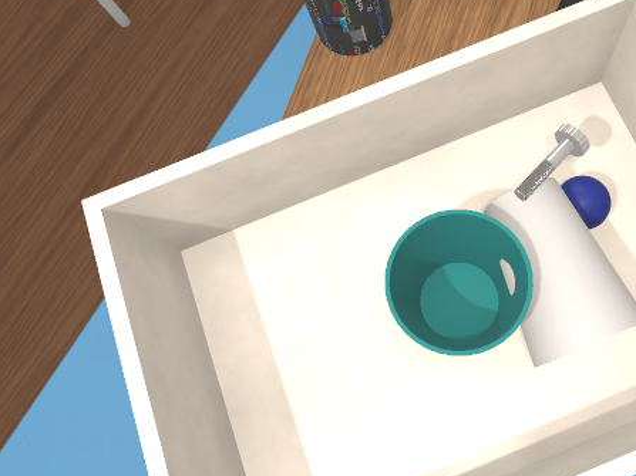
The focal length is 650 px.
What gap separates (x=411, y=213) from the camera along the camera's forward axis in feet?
1.62

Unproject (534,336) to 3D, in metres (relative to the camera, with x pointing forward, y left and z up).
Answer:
(0.397, -0.136, -0.062)

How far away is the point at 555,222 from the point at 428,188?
0.398 ft

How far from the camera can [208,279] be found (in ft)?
1.70

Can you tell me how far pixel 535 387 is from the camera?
1.457 ft

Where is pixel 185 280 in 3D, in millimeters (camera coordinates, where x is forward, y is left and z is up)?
(512, 98, -31)

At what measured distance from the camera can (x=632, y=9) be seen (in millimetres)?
390

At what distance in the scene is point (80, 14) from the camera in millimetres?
1777

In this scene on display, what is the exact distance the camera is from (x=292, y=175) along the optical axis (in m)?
0.46

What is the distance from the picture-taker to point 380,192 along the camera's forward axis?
1.652 ft

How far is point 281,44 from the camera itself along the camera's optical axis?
0.56m

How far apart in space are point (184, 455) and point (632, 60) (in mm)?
385

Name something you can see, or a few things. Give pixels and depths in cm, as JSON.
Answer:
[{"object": "cup", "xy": [457, 283], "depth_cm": 46.9}]
